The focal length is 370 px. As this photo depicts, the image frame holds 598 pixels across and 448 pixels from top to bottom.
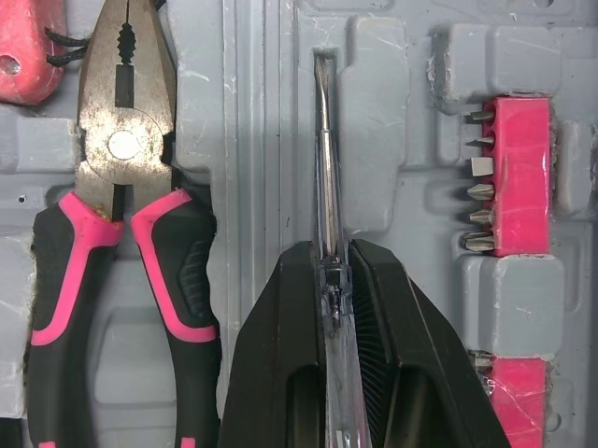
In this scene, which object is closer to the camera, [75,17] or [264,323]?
[264,323]

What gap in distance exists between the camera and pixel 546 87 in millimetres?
110

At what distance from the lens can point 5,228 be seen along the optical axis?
10.8 cm

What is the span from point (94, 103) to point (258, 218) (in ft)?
0.184

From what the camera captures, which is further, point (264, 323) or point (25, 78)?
point (25, 78)

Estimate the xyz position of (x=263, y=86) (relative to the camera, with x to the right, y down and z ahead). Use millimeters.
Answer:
(-11, -38, 104)

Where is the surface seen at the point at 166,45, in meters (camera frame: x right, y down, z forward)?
(-0.039, -0.050, 0.104)

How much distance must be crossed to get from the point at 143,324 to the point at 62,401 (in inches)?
1.23

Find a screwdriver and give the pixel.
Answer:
(327, 281)

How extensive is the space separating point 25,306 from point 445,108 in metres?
0.138

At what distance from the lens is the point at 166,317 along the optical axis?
10.4 centimetres

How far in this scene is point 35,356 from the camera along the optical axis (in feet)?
0.333

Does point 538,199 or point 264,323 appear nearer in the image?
point 264,323

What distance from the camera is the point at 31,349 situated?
0.102 m

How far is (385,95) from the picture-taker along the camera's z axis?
0.355ft

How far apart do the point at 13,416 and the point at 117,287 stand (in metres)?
0.049

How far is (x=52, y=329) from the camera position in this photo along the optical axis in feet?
0.330

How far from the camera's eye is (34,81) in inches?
3.98
